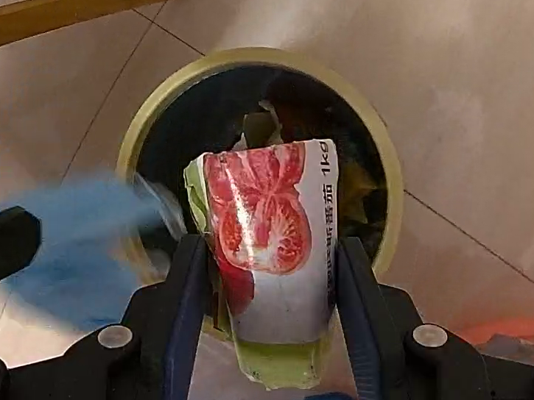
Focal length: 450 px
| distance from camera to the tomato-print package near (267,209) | 10.1 centimeters |
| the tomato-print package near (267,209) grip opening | 3.0 centimeters |
